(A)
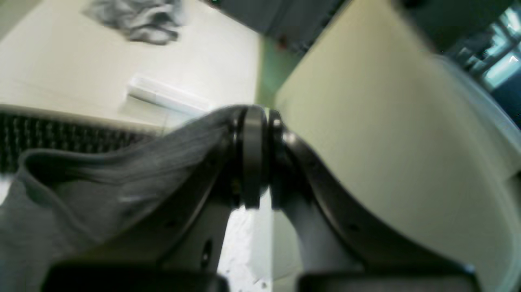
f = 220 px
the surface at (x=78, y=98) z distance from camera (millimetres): 495
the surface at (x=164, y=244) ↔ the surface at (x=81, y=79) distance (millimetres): 644
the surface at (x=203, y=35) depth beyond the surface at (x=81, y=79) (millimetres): 352
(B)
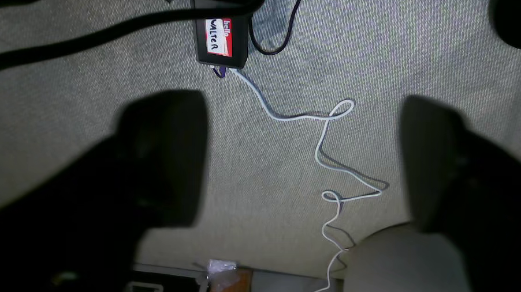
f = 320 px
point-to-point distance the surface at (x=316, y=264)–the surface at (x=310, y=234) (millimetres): 225
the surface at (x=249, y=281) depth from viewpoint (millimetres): 1423
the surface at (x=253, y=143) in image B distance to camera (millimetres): 916
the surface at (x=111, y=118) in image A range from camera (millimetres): 508
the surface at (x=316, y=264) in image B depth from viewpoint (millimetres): 1329
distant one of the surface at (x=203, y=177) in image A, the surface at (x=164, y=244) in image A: surface at (x=203, y=177) in image A
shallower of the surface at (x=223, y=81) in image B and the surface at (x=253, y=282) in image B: surface at (x=223, y=81) in image B
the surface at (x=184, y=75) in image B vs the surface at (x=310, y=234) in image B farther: surface at (x=310, y=234) in image B
